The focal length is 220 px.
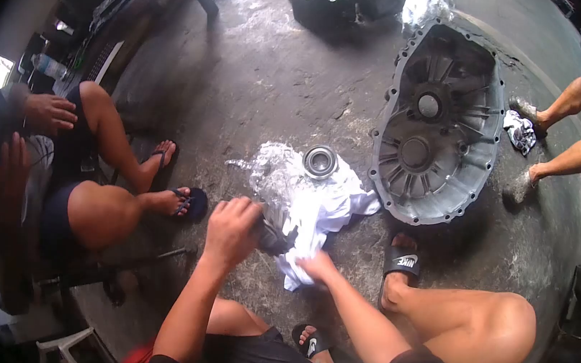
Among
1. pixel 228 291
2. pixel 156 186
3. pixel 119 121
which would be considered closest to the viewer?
pixel 119 121

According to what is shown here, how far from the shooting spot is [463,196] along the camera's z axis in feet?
1.478

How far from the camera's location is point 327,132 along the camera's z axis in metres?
0.703

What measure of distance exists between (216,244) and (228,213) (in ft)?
0.188

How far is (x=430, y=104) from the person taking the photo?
25.59 inches

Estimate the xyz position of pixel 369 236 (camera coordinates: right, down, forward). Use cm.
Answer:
(24.6, 17.2, 64.9)

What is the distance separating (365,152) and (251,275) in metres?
0.559

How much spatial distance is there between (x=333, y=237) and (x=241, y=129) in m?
0.479

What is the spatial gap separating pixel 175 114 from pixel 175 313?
0.800 metres

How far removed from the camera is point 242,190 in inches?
28.98

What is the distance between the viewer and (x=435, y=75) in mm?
496

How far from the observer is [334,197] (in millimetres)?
644

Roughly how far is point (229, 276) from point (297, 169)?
0.444 m

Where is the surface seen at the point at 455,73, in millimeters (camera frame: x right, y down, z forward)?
(479, -314, 451)

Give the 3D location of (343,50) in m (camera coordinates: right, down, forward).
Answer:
(0.201, -0.500, 0.723)

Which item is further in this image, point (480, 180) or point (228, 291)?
point (228, 291)

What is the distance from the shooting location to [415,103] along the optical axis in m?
0.561

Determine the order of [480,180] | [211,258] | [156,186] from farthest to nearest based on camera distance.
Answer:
[156,186] → [480,180] → [211,258]

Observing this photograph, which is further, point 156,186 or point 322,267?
point 156,186

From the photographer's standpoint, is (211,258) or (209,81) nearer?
(211,258)

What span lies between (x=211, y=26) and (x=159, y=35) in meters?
0.406

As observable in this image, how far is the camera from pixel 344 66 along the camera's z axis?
2.355ft

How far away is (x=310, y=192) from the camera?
67.1cm
